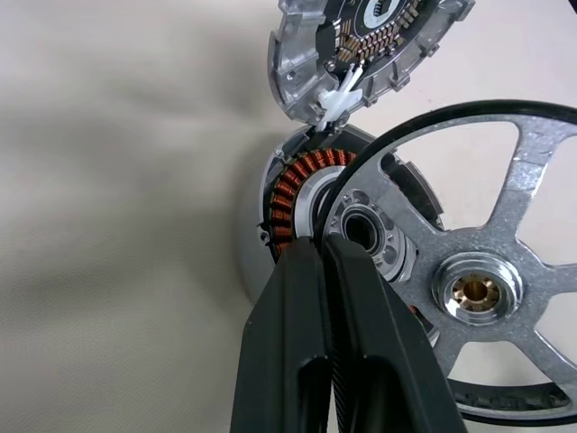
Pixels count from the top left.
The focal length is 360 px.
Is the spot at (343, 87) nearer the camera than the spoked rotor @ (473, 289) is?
No.

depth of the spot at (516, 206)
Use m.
0.079 metres.

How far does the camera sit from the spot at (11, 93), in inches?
4.8 inches.

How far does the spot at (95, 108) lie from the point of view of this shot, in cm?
13.3 centimetres.

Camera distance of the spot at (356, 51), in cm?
13.1 centimetres.

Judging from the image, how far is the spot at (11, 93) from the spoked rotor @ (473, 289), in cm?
16.0 centimetres.

